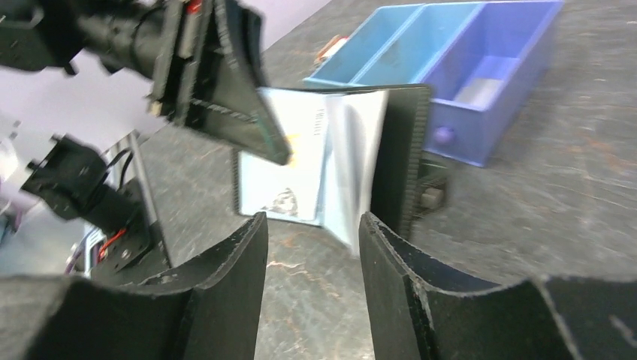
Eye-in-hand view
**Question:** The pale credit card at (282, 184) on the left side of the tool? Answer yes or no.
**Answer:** Yes.

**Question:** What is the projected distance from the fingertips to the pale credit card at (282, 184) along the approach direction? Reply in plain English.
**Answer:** The pale credit card at (282, 184) is 7.1 cm ahead.

